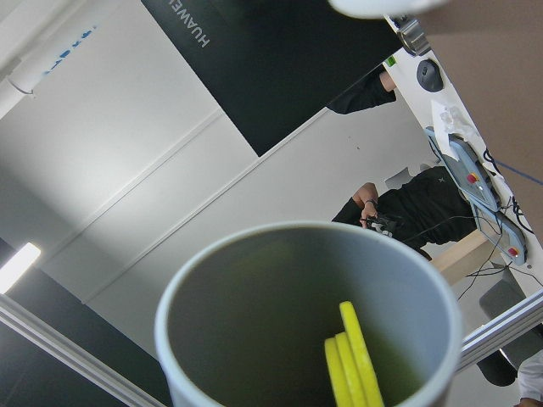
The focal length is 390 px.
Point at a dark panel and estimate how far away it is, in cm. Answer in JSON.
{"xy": [255, 76], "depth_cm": 69.7}
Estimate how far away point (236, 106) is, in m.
0.70
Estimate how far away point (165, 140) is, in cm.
258.4
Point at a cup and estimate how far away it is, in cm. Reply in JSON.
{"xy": [314, 227], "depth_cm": 13.7}
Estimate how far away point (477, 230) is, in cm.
165.0
